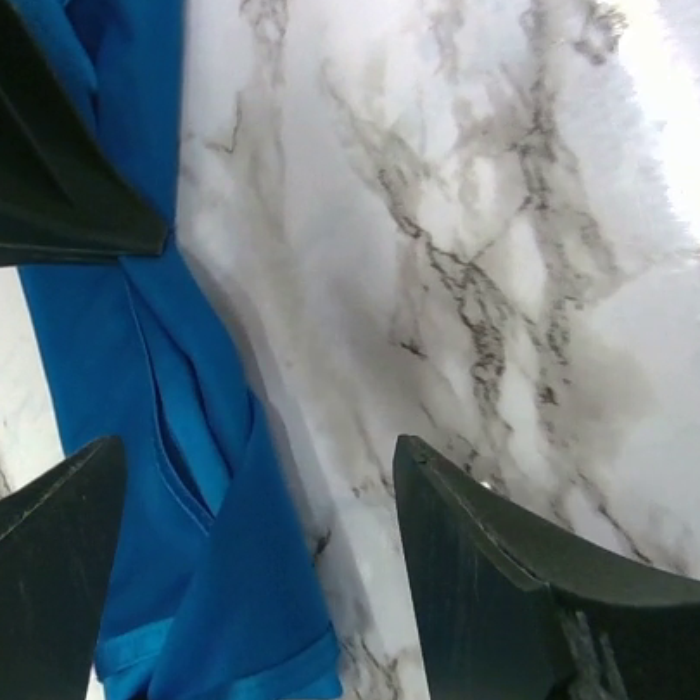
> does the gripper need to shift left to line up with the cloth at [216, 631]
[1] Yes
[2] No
1
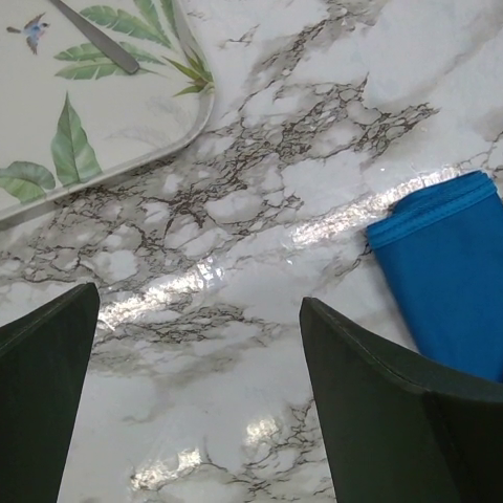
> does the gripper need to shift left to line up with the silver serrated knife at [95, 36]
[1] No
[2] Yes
2
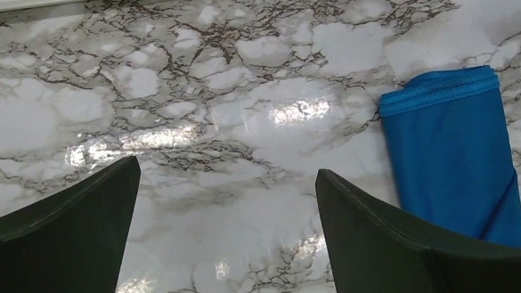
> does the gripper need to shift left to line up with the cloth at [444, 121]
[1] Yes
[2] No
2
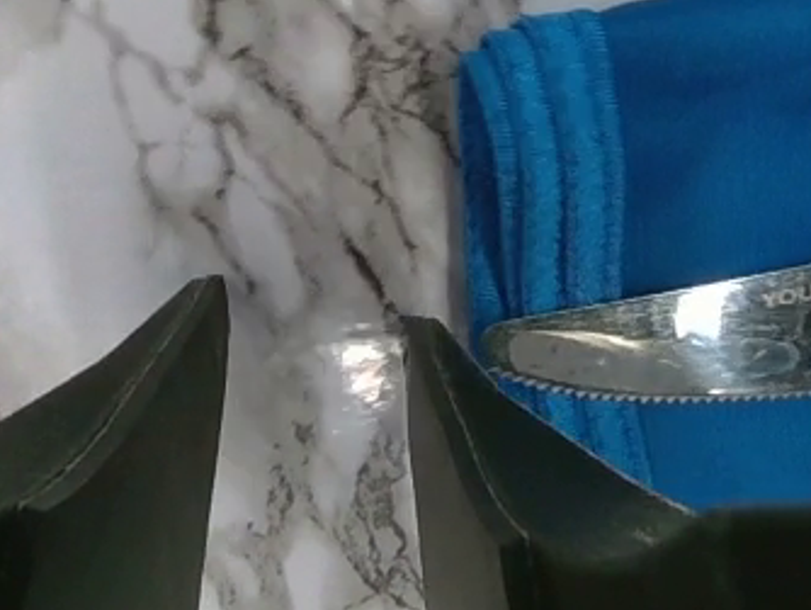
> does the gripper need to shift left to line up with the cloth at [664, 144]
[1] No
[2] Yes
1
